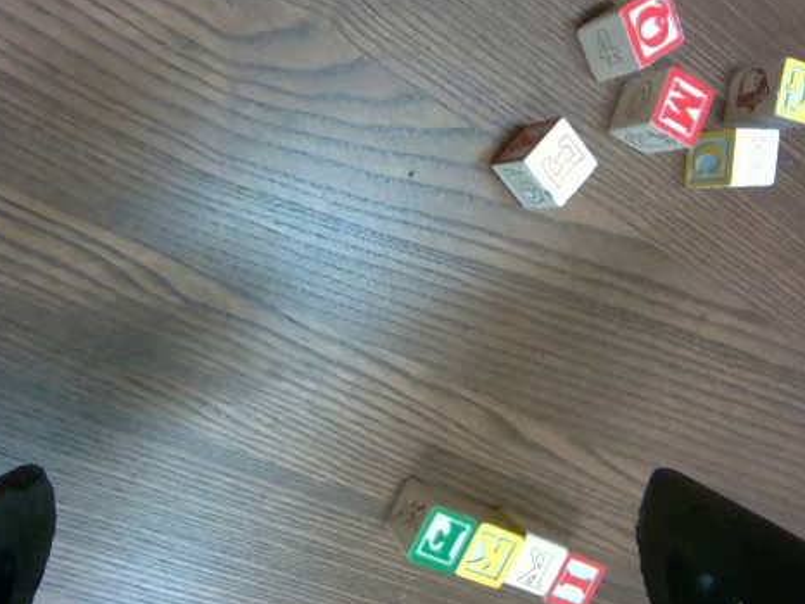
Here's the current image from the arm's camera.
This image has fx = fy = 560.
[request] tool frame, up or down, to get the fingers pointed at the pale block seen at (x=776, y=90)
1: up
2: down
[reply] 1: up
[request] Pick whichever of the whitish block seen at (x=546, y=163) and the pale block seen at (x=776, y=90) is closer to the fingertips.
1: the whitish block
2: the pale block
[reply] 1: the whitish block
